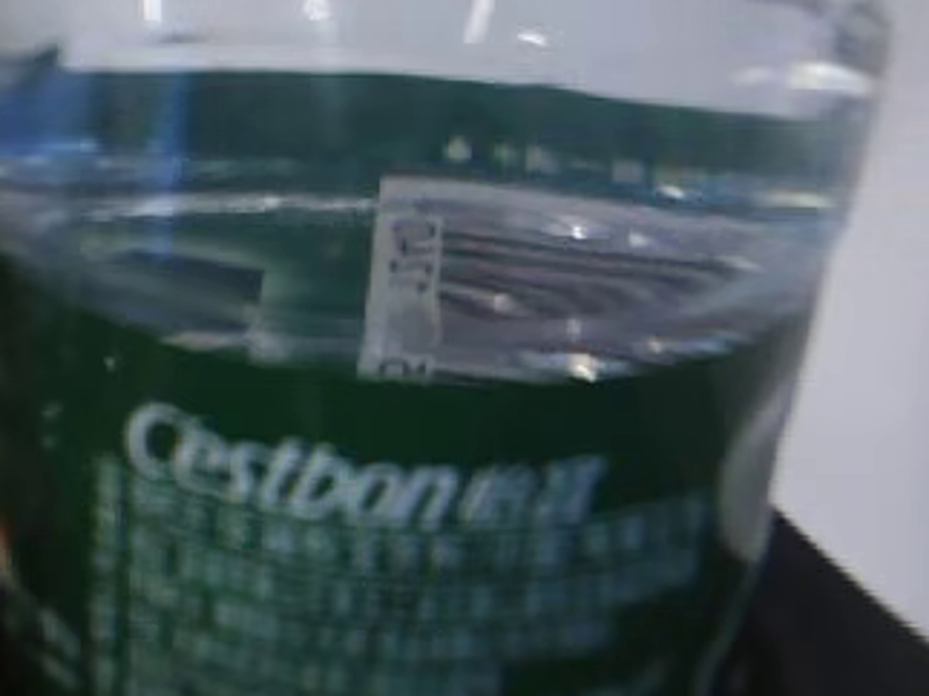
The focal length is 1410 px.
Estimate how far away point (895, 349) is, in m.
0.36
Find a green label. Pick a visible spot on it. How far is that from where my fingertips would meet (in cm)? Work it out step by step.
Where the fingertips would meet: pixel (348, 470), depth ≈ 12.1 cm
Green label: pixel (372, 645), depth ≈ 6.9 cm
Forward = object depth - fingertip depth = 6.9 - 12.1 = -5.2 cm
Right of the fingertips ≈ 0.2 cm
Down from the fingertips ≈ -0.2 cm
Straight-line distance = √(forward² + right² + down²) = √((-5.2)² + 0.2² + (-0.2)²) = 5.2 cm
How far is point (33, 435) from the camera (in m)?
0.08
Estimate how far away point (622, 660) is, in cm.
7.4
